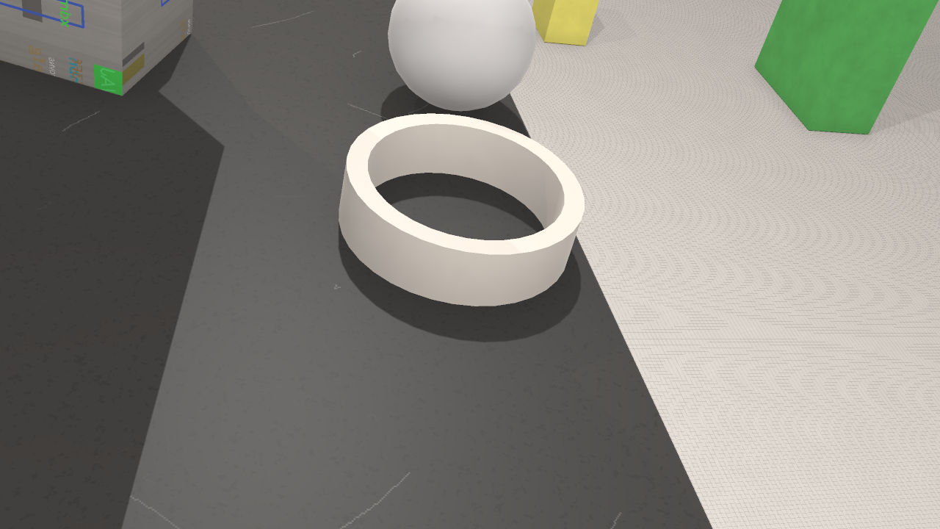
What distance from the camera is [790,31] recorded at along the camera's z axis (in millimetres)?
2680

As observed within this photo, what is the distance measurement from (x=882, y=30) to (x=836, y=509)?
4.467 ft

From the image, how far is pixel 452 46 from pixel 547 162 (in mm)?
67

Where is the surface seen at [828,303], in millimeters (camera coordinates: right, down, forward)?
(720, 79, 2008)

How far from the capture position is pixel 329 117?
1.436 feet

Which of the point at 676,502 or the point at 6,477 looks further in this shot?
the point at 676,502

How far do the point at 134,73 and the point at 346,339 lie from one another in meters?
0.171

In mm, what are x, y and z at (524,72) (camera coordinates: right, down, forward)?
(24, -86, 446)

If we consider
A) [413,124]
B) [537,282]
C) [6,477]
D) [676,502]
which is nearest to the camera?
[6,477]

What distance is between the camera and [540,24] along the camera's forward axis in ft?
8.900

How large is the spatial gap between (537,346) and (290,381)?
0.088 meters

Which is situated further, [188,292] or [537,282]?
[537,282]

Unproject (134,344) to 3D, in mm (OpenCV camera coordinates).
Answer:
(-105, 25, 311)

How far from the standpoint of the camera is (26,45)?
41.2 centimetres

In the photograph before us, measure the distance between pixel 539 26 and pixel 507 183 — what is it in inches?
94.20

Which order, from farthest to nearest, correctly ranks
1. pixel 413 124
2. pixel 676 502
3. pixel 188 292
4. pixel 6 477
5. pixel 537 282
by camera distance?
pixel 413 124 > pixel 537 282 > pixel 188 292 > pixel 676 502 > pixel 6 477

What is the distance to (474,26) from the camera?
418mm

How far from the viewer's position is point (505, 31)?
16.66 inches

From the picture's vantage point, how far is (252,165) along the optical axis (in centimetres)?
39.8

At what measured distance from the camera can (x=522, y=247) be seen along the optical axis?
0.351 meters

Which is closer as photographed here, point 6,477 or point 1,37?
point 6,477

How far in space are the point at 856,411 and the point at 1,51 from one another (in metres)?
1.650

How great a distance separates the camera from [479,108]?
451 mm
